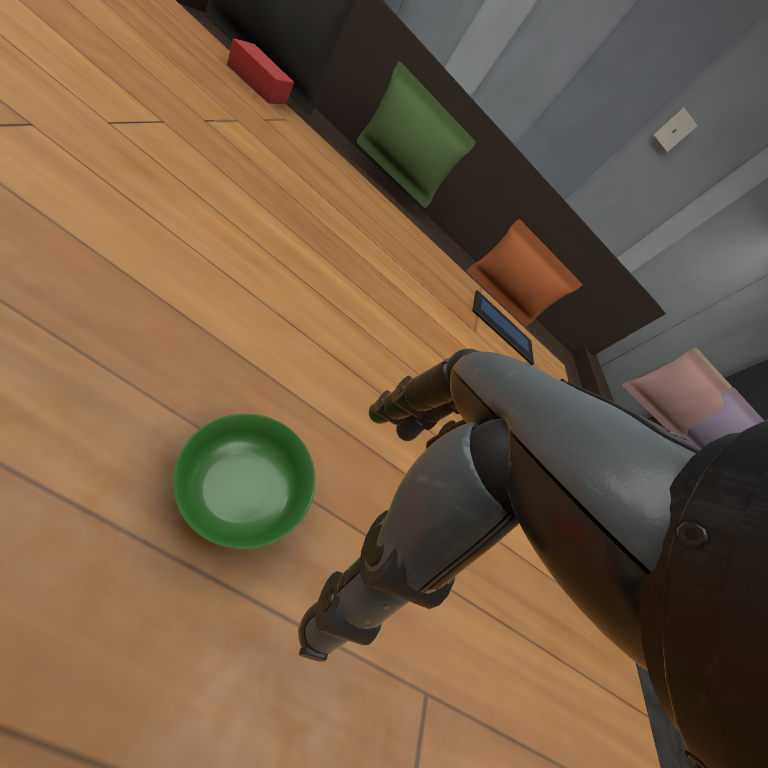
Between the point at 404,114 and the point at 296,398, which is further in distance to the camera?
the point at 404,114

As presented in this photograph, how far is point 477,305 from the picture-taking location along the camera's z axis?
2.703 feet

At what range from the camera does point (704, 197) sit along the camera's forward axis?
2247 mm

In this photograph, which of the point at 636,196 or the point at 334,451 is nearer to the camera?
the point at 334,451

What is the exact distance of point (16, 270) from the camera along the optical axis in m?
0.266

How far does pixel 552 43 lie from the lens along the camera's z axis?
201.7cm

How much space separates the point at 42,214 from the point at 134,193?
10.3 cm

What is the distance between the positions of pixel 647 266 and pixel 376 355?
311.5 cm

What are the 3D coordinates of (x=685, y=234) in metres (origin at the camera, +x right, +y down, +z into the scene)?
(2.220, -1.101, 2.398)

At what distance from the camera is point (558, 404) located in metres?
0.076

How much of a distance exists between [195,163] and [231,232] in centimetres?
13.7

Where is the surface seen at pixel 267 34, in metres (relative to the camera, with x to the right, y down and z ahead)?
(-0.531, -1.594, 1.485)

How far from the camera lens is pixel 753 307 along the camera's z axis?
8.394 ft

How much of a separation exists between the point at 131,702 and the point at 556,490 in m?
0.270

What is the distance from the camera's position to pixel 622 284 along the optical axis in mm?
2253

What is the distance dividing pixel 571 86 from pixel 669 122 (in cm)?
64.9

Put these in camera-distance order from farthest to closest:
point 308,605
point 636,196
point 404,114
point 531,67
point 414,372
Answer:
point 636,196, point 531,67, point 404,114, point 414,372, point 308,605

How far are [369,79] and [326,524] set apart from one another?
2.560m

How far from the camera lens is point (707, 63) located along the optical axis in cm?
189.3

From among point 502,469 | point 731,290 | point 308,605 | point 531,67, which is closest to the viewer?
point 502,469

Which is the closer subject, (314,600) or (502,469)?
(502,469)

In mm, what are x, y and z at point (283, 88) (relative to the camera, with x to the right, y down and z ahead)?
(-230, -677, 746)

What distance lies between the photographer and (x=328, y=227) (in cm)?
60.4
